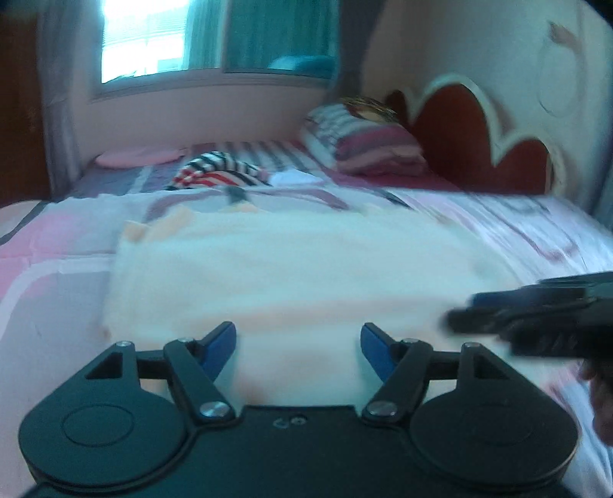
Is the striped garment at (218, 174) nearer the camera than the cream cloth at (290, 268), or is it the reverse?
the cream cloth
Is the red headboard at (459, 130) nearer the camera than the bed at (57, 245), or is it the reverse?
the bed
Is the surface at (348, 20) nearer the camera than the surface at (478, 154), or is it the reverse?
the surface at (478, 154)
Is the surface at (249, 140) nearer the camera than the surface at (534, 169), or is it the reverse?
the surface at (534, 169)
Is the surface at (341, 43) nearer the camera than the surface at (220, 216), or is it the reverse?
the surface at (220, 216)
